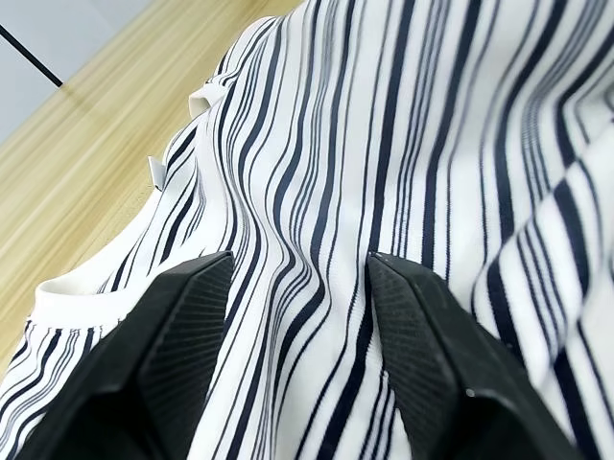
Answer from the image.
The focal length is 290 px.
Between the spot at (338,184) and the spot at (131,257), which is nearer the lens? Tell me briefly.
Answer:
The spot at (338,184) is the nearer one.
Between the spot at (400,153) and the spot at (29,387), which is nearer the lens? Tell me briefly.
Answer:
The spot at (400,153) is the nearer one.
Between the spot at (433,317) and the spot at (324,364), which is nearer the lens? Tell me briefly.
Answer:
The spot at (433,317) is the nearer one.
The spot at (412,316) — depth? Tell me briefly.
Answer:
Close to 6.5 cm.
